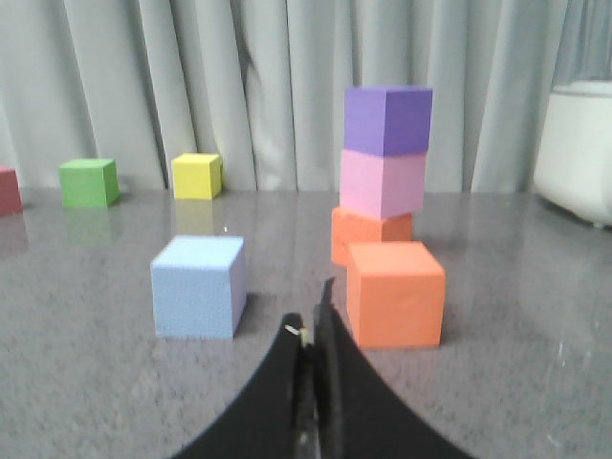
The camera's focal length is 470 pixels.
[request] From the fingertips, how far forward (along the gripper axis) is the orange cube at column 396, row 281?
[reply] About 20.3 centimeters along the axis.
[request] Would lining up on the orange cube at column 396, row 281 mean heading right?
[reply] Yes
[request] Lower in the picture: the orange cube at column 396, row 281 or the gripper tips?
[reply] The gripper tips are lower in the picture.
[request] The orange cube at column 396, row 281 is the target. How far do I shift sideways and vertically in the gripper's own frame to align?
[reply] Move the gripper 6.2 centimeters to the right and 9.0 centimeters down.
